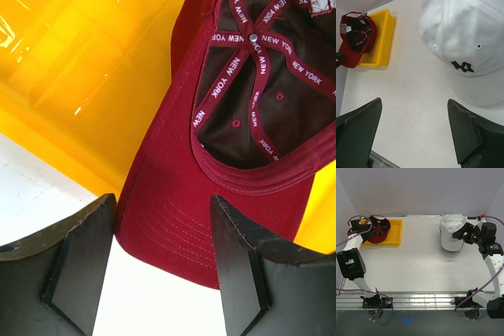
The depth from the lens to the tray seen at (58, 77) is 21.1 cm.
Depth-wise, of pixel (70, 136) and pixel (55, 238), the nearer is pixel (55, 238).
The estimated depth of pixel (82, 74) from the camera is 21.6 cm.
